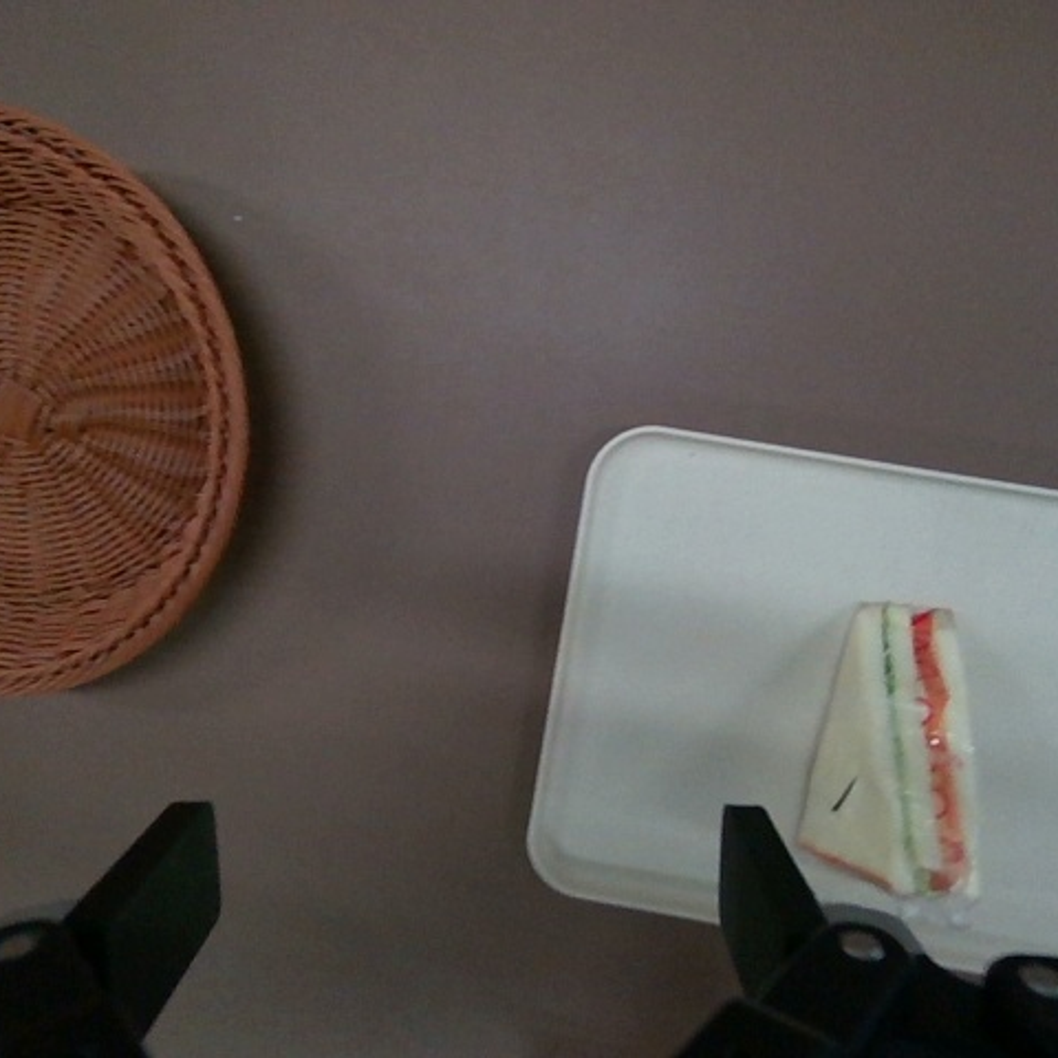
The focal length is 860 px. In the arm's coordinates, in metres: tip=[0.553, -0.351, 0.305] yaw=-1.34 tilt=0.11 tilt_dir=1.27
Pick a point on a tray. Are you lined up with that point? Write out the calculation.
Tray: at (710, 576)
Going straight down, the gripper lands at: (569, 577)
Offset right in the image ≈ 0.075 m
Offset up in the image ≈ 0.000 m
Image right, in the arm's axes = (cos(yaw), sin(yaw)) = (cos(-1.34), sin(-1.34)) = (0.229, -0.973)
Image up, in the arm's axes = (-sin(yaw), cos(yaw)) = (0.973, 0.229)
Move = offset right · image right + offset up · image up = 0.075 · (0.229, -0.973) + 0.000 · (0.973, 0.229) = (0.017, -0.073) m
Goal = tip + move = (0.553, -0.351) + (0.017, -0.073) = (0.570, -0.424) m
Length of the move = √(0.017² + (-0.073)²) = 0.075 m
Lined up (within 0.02 m)? 0.075 ≥ 0.02, so no
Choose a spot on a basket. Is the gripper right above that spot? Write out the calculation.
Basket: at (16, 397)
Going straight down, the gripper lands at: (569, 577)
Offset right in the image ≈ -0.300 m
Offset up in the image ≈ 0.101 m
Image right, in the arm's axes = (cos(yaw), sin(yaw)) = (cos(-1.34), sin(-1.34)) = (0.229, -0.973)
Image up, in the arm's axes = (-sin(yaw), cos(yaw)) = (0.973, 0.229)
Move = offset right · image right + offset up · image up = -0.300 · (0.229, -0.973) + 0.101 · (0.973, 0.229) = (0.030, 0.315) m
Goal = tip + move = (0.553, -0.351) + (0.030, 0.315) = (0.583, -0.036) m
Length of the move = √(0.030² + 0.315²) = 0.316 m
Lined up (within 0.02 m)? 0.316 ≥ 0.02, so no
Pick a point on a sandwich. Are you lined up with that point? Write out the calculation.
Sandwich: at (898, 748)
Going straight down, the gripper lands at: (569, 577)
Offset right in the image ≈ 0.163 m
Offset up in the image ≈ -0.079 m
Image right, in the arm's axes = (cos(yaw), sin(yaw)) = (cos(-1.34), sin(-1.34)) = (0.229, -0.973)
Image up, in the arm's axes = (-sin(yaw), cos(yaw)) = (0.973, 0.229)
Move = offset right · image right + offset up · image up = 0.163 · (0.229, -0.973) + (-0.079) · (0.973, 0.229) = (-0.040, -0.177) m
Goal = tip + move = (0.553, -0.351) + (-0.040, -0.177) = (0.513, -0.528) m
Length of the move = √((-0.040)² + (-0.177)²) = 0.181 m
Lined up (within 0.02 m)? 0.181 ≥ 0.02, so no
